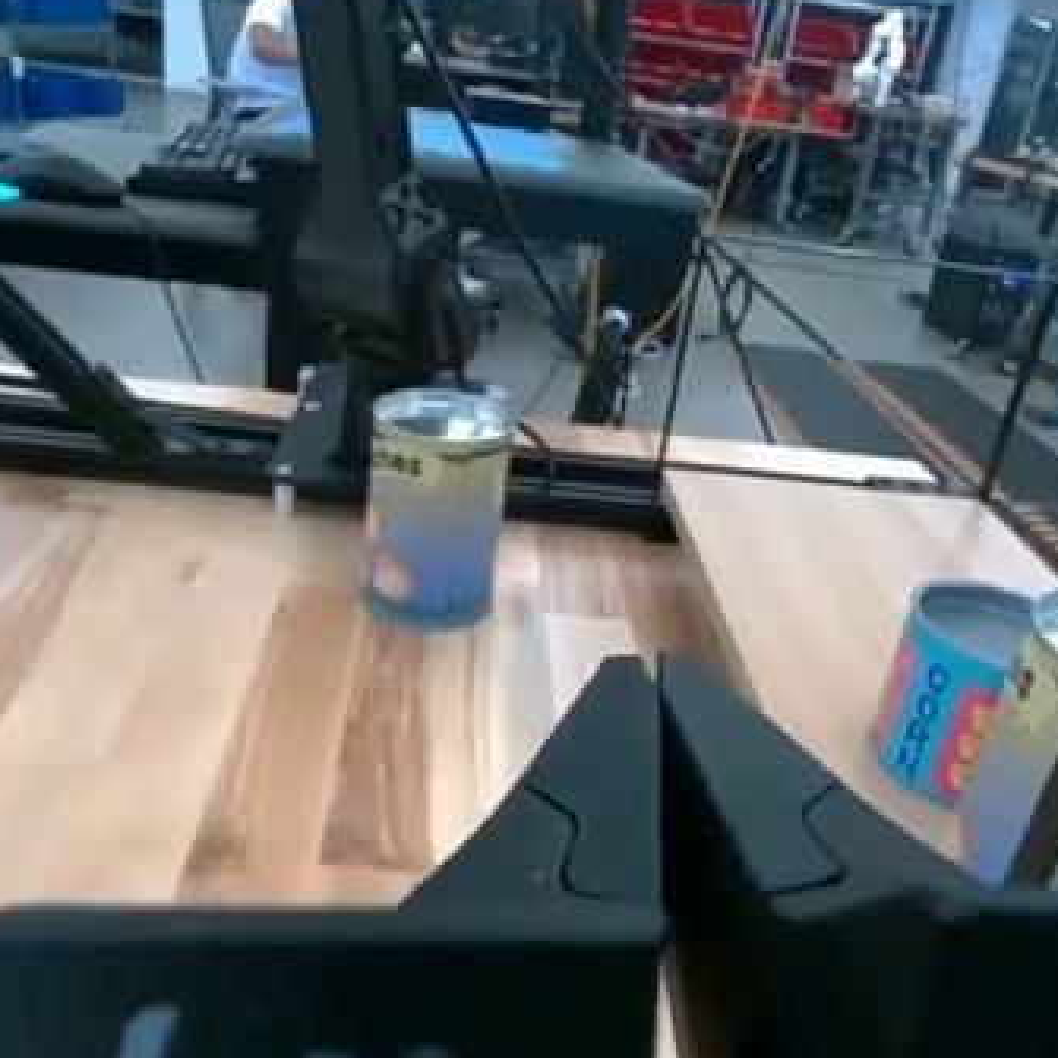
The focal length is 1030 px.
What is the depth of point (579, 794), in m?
0.07
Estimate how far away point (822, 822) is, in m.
0.07
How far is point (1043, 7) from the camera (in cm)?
378.3
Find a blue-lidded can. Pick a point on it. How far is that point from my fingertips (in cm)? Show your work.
Where the fingertips would meet: at (635, 707), depth ≈ 10.9 cm
Blue-lidded can: at (971, 617), depth ≈ 35.8 cm
Forward = object depth - fingertip depth = 35.8 - 10.9 = 24.9 cm
Right of the fingertips ≈ 14.2 cm
Down from the fingertips ≈ 1.1 cm
Distance = √(forward² + right² + down²) = √(24.9² + 14.2² + 1.1²) = 28.7 cm
